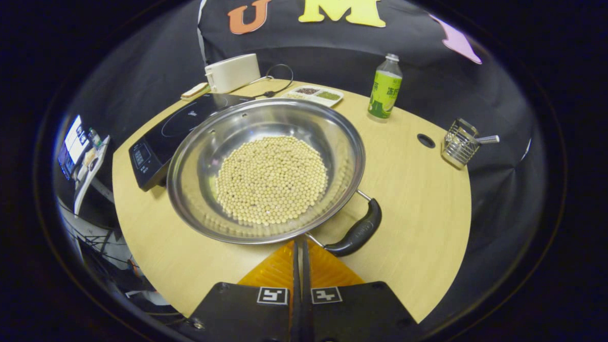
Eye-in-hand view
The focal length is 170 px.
1. Give me the direct distance from the green bottle at x=384, y=88 to the toaster at x=231, y=72. Report lengths in cm.
52.4 centimeters
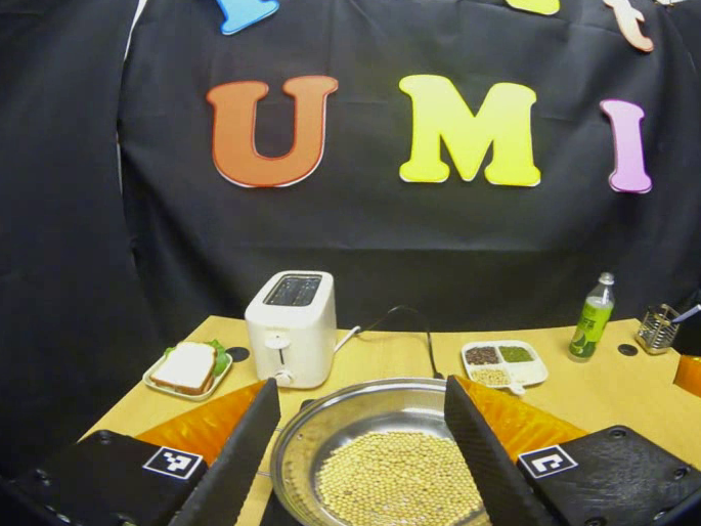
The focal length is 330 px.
2. Give me the direct distance from the steel pot at x=342, y=414 to the spot at pixel x=382, y=402. Report lengths in cm.
5.1 centimeters
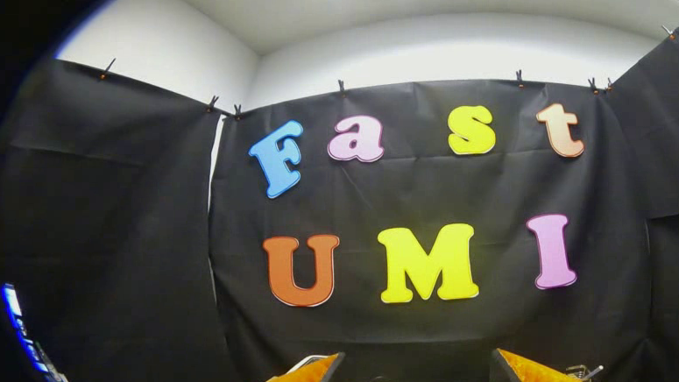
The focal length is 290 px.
3. Give me the direct distance from the spot at pixel x=578, y=342 to the spot at pixel x=625, y=276. Report lengths in cm.
33.5 centimeters
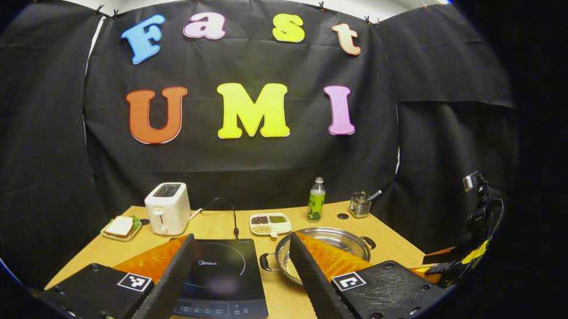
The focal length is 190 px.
4. Give me the direct distance from the pot at x=337, y=238 to the cooktop at x=222, y=276. Report lengths in cm.
35.6 centimeters
